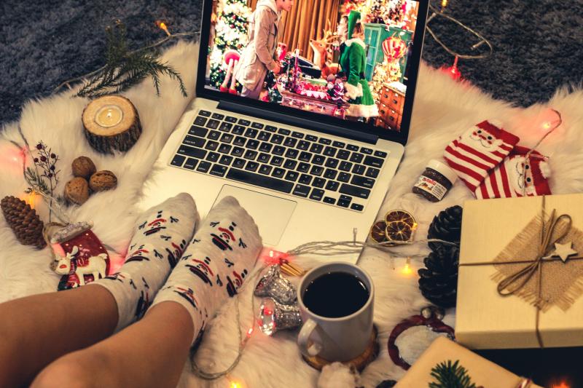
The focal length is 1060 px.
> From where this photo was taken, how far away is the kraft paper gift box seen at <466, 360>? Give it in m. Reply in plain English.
Roughly 1.15 m.
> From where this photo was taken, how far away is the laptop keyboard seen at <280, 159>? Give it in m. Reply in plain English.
Roughly 1.42 m.
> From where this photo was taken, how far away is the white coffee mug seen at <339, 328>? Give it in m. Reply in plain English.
Roughly 1.16 m.
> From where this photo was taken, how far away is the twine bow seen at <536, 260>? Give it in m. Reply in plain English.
Roughly 1.18 m.
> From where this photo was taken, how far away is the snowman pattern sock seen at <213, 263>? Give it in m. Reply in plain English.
Roughly 1.34 m.
